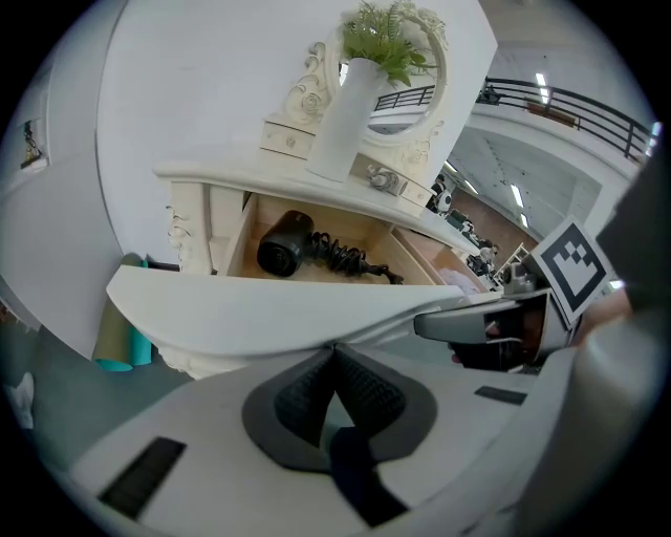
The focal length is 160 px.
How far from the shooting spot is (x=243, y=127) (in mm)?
379

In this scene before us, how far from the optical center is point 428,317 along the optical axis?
5.73 inches

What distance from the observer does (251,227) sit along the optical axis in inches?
10.00

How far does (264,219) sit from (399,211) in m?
0.28

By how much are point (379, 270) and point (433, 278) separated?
120mm

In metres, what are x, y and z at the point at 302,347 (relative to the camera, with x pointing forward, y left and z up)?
(0.093, 0.020, -0.054)

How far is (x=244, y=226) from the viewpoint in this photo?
197 mm

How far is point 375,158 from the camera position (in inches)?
18.74

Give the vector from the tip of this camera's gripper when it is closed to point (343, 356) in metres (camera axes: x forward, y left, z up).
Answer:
(-0.021, 0.002, -0.003)

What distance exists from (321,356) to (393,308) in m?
0.08

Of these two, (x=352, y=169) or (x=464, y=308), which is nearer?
(x=464, y=308)

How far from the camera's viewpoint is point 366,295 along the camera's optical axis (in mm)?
132

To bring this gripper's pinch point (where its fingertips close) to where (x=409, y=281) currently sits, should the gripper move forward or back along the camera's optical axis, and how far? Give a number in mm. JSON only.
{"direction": "forward", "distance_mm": 178}

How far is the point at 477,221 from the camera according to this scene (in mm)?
4017

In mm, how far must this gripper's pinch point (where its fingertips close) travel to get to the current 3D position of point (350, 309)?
20

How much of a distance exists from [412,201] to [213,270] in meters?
0.74

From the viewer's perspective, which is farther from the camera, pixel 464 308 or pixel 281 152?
pixel 281 152

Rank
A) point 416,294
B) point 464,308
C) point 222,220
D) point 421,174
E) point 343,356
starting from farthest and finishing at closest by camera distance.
point 421,174 > point 222,220 > point 416,294 > point 464,308 > point 343,356

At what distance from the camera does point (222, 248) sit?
0.27 meters

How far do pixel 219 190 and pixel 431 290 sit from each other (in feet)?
1.16

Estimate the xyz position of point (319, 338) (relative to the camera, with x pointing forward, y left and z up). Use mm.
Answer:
(99, 9, -50)

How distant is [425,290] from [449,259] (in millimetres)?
477

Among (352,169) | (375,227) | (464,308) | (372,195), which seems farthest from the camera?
(352,169)

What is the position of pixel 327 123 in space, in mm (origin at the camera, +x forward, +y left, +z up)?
(219, 10, 244)

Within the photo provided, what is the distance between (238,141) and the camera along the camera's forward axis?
1.315 ft

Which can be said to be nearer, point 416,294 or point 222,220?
point 416,294

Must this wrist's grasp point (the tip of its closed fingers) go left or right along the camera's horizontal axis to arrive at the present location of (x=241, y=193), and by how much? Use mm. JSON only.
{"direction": "left", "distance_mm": 166}
